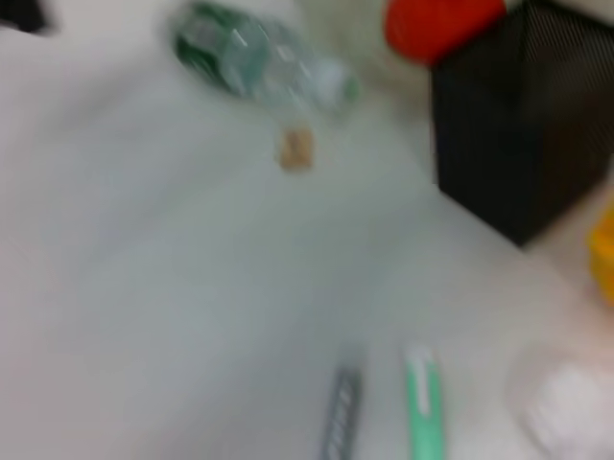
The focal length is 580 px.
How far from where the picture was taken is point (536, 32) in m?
0.32

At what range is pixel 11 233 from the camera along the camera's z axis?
0.46 metres

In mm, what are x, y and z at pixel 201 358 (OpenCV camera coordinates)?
(-67, 77, 351)

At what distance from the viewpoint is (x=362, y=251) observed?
370mm

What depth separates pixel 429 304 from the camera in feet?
1.11

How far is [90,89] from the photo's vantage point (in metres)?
0.55

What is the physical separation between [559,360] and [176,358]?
0.22 m

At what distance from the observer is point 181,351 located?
35.8 centimetres

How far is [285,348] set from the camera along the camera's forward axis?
342mm

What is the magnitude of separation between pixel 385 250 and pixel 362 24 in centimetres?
21.9

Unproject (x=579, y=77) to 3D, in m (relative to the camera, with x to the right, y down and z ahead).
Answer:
(0.138, -0.080, 0.305)

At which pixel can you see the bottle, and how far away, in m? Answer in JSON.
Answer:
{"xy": [258, 63], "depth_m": 0.436}

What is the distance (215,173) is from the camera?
443mm

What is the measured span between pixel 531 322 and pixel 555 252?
0.05m

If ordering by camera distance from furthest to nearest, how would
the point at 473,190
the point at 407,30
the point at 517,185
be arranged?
the point at 407,30
the point at 473,190
the point at 517,185

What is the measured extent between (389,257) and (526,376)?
0.10 metres

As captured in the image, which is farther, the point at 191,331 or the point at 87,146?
the point at 87,146

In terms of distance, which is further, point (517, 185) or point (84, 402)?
point (84, 402)
